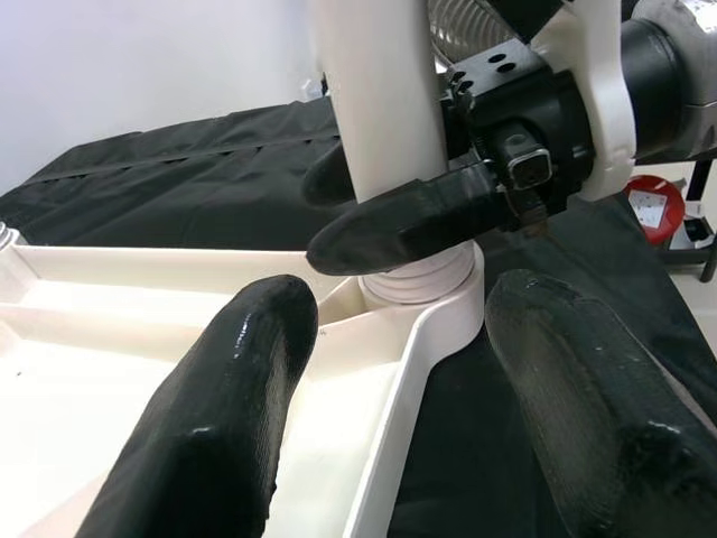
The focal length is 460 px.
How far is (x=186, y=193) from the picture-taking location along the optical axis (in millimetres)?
400

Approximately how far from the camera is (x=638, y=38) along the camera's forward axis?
0.148 metres

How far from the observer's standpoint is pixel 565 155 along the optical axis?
0.489ft

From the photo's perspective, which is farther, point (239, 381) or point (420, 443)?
point (420, 443)

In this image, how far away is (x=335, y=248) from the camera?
17.0cm

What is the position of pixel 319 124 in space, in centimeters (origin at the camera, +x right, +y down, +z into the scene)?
(-4.1, -14.3, 44.4)

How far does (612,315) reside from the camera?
0.070m

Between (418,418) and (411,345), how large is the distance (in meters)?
0.032

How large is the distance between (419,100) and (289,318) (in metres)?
0.103

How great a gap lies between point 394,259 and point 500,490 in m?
0.087

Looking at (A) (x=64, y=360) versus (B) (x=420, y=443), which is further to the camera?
(A) (x=64, y=360)

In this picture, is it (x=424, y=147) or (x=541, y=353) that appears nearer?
(x=541, y=353)

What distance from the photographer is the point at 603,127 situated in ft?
0.468

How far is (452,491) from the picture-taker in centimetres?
15.8

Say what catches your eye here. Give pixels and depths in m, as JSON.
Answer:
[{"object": "leg", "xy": [381, 101], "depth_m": 0.152}]

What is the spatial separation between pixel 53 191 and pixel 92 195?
0.072 metres

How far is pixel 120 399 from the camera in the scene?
0.236 metres

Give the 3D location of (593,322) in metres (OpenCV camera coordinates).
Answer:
(0.035, 0.008, 0.068)
